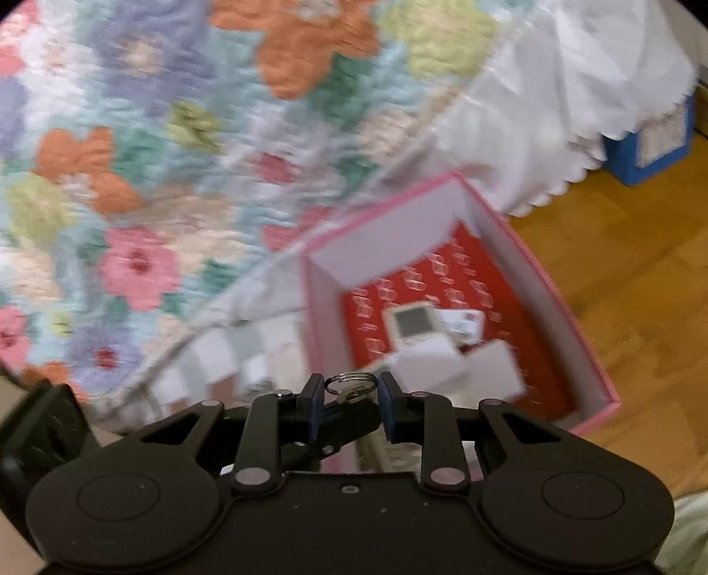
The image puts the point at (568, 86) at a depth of 26 centimeters.
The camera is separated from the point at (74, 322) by 42 centimeters.
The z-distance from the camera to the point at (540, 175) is 34 centimeters.
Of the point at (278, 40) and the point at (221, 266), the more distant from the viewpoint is the point at (221, 266).
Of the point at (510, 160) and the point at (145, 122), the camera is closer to the point at (145, 122).
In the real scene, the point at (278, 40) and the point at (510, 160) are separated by 28 centimeters, point to point.
